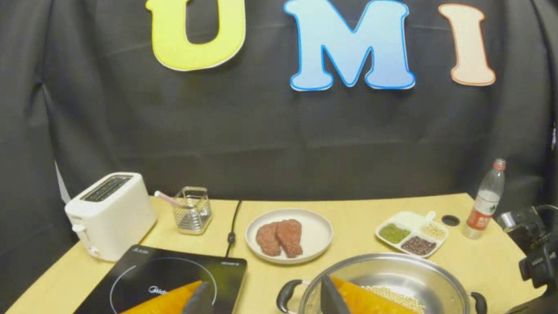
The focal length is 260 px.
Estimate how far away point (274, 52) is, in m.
0.698
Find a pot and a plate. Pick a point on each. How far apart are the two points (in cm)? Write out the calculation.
Pot: at (401, 275), depth ≈ 41.6 cm
Plate: at (317, 229), depth ≈ 65.5 cm
Gap in the image plane ≈ 13.7 cm
Depth gap = 65.5 - 41.6 = 23.9 cm
Straight-line distance = sqrt(gap in the image plane^2 + depth gap^2) = sqrt(13.7^2 + 23.9^2) = 27.5 cm
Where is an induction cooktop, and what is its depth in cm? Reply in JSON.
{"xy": [153, 270], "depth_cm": 45.7}
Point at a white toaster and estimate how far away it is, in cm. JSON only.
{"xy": [109, 211], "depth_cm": 51.9}
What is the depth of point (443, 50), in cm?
62.4
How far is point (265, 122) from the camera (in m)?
0.775
